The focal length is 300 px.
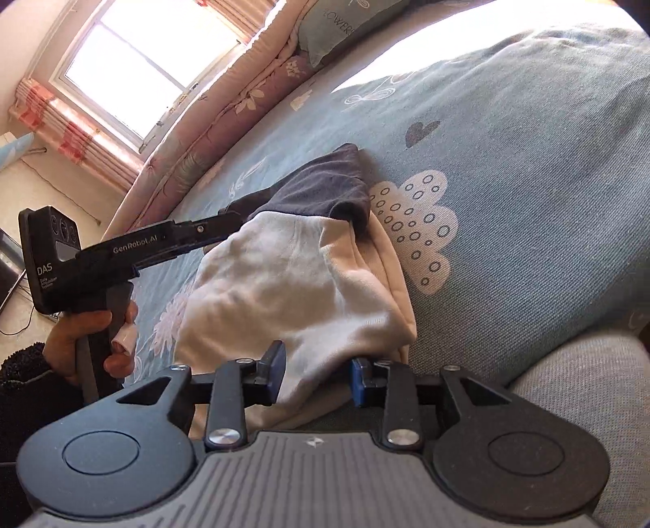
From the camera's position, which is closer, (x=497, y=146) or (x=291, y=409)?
(x=291, y=409)

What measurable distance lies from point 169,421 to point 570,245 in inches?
7.26

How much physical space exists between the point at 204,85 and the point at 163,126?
53.0 cm

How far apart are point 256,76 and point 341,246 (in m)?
0.98

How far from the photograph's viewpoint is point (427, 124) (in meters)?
0.25

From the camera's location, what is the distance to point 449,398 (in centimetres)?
7.4

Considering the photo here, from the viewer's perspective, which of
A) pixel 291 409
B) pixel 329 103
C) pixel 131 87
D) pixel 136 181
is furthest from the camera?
pixel 131 87

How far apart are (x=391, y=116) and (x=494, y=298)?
0.26 metres

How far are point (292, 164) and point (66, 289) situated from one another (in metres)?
0.35

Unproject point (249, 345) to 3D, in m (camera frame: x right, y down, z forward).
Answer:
(-0.041, 0.041, 0.181)

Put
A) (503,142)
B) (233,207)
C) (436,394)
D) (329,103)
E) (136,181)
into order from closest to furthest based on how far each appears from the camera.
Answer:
(436,394)
(503,142)
(233,207)
(329,103)
(136,181)

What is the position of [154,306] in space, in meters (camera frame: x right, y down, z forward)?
(-0.327, 0.054, 0.557)

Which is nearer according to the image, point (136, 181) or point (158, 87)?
point (136, 181)

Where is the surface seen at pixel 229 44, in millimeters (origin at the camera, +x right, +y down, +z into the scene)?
(-713, -1960, 1880)

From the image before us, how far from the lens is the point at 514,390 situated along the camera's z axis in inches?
4.43

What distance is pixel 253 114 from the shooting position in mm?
889

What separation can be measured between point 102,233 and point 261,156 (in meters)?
2.52

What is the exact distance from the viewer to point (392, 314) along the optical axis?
0.407 ft

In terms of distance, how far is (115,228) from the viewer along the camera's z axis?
1.15 metres

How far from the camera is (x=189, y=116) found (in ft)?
2.92

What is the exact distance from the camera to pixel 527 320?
0.389 feet

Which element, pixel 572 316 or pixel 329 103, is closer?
pixel 572 316

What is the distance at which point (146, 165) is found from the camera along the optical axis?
3.264ft
